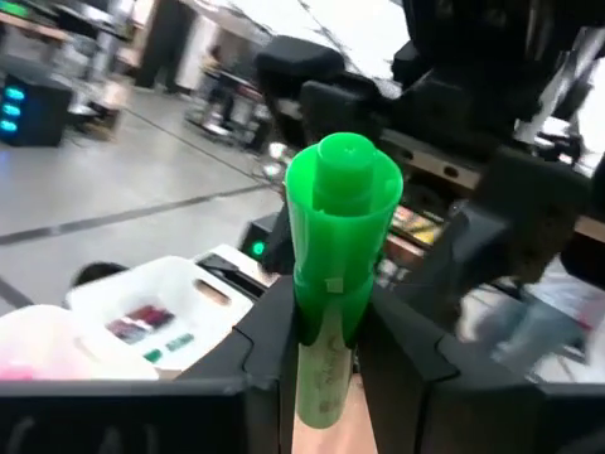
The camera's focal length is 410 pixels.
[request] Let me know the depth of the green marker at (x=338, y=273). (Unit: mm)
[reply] The estimated depth of the green marker at (x=338, y=273) from the camera is 75mm.
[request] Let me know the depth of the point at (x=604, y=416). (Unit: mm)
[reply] The estimated depth of the point at (x=604, y=416) from the camera is 36mm.
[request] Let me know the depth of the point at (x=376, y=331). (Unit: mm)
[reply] The estimated depth of the point at (x=376, y=331) from the camera is 81mm.
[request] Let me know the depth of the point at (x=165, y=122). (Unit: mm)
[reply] The estimated depth of the point at (x=165, y=122) from the camera is 4834mm.
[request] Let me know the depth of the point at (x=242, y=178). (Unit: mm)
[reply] The estimated depth of the point at (x=242, y=178) from the camera is 4484mm.
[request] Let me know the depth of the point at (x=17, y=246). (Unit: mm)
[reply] The estimated depth of the point at (x=17, y=246) from the camera is 1892mm.
